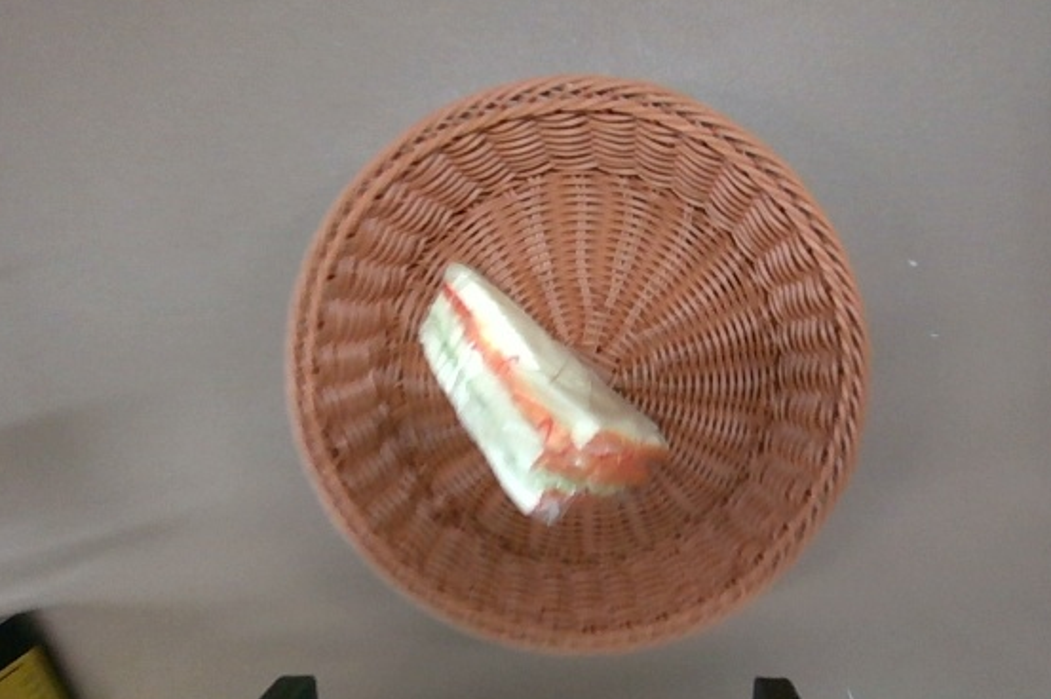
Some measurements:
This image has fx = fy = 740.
The physical width of the basket comes out to 286 millimeters.
As for the basket and the sandwich, the farther away is the basket.
The distance from the basket at (745, 272) to the sandwich at (536, 390) is 150 millimeters.
